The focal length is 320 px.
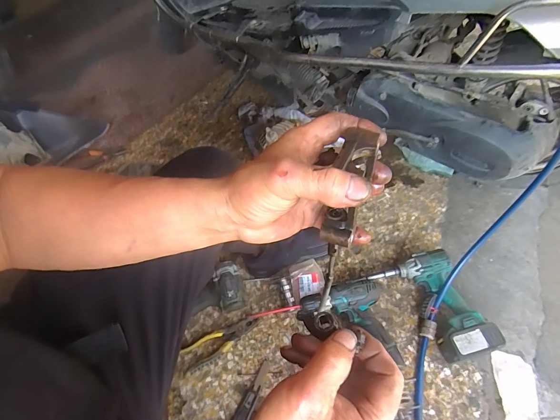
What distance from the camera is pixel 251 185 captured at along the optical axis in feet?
0.723

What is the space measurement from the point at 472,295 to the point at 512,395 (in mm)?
209

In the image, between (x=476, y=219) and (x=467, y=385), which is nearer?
(x=467, y=385)

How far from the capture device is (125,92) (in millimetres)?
1281

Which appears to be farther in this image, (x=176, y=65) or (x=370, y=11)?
(x=176, y=65)

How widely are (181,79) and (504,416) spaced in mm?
1421

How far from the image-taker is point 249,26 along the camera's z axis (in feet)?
2.743

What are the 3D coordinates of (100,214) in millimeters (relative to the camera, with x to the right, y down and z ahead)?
(-141, 4, 254)

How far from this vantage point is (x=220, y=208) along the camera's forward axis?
0.793 ft

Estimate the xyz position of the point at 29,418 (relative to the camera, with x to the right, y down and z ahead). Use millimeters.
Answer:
(-177, 148, 229)

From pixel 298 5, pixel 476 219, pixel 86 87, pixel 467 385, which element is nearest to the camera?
pixel 467 385

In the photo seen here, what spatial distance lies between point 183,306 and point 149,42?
145.8cm

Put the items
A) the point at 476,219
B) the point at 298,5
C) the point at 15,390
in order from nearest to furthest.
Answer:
the point at 15,390, the point at 298,5, the point at 476,219

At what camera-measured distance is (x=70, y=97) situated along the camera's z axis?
1253 millimetres

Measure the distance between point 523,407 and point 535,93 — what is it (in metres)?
0.667

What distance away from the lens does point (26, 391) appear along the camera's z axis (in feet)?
0.788

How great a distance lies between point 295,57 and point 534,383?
83.5 cm

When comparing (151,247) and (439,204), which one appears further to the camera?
(439,204)

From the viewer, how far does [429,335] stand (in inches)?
27.43

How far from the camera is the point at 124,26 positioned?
5.137 feet

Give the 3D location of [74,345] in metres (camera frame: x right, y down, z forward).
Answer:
(-0.204, 0.134, 0.320)

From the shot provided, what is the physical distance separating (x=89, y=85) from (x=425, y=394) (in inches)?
58.69

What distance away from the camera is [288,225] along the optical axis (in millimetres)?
270
